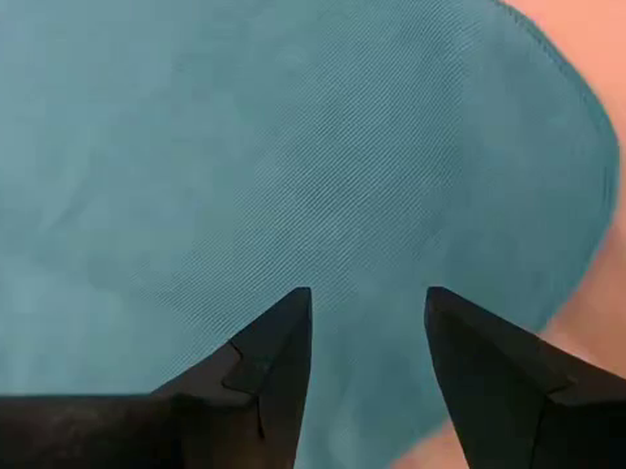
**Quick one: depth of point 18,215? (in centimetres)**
The depth is 18.7cm.

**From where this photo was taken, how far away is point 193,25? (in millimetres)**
I'd estimate 174mm.

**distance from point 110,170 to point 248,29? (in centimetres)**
It comes to 7.9cm.

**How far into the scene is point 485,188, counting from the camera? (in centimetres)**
Roughly 12.7cm.

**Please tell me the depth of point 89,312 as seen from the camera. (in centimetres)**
It's about 16.6cm away.

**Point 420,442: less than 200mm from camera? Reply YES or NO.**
YES.

